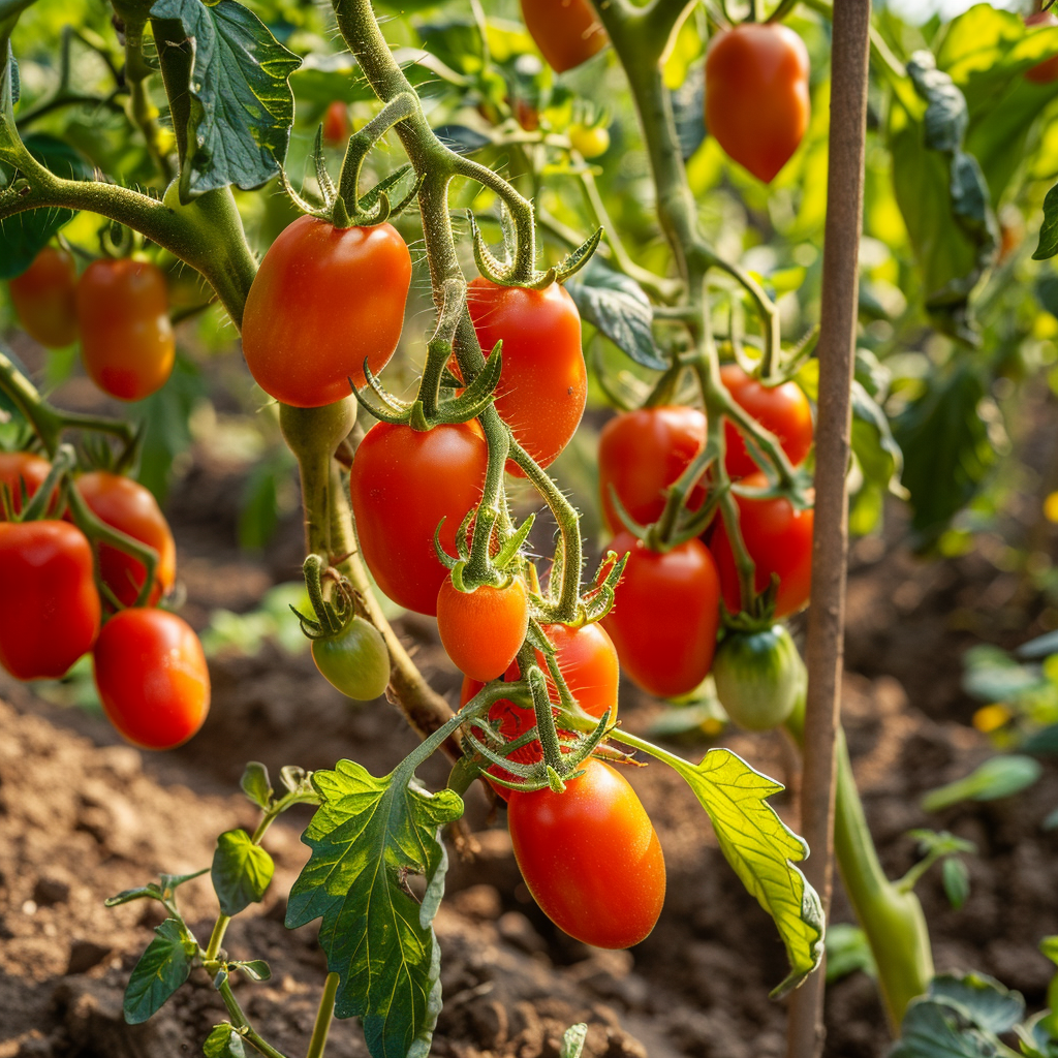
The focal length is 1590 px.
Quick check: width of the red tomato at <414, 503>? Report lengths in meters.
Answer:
I'd say 0.033m.
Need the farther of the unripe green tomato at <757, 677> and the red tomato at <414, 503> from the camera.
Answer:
The unripe green tomato lies farther out.
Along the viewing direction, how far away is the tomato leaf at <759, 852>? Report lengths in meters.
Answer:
It's about 0.484m away.
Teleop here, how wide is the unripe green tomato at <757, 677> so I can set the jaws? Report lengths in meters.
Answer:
About 0.035m across.
